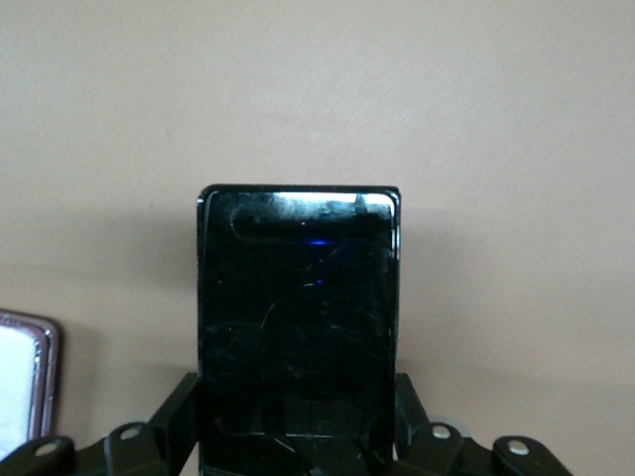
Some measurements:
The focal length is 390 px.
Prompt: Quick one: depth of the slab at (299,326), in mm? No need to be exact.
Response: 129

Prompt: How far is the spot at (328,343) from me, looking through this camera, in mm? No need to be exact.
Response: 129

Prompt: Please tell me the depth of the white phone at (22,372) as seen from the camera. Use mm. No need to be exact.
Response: 162

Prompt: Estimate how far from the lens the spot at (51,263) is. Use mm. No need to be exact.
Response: 170

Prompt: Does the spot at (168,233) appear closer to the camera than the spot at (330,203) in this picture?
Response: No.

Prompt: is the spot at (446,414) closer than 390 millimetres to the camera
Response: Yes.

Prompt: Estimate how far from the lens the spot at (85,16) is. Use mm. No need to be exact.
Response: 155

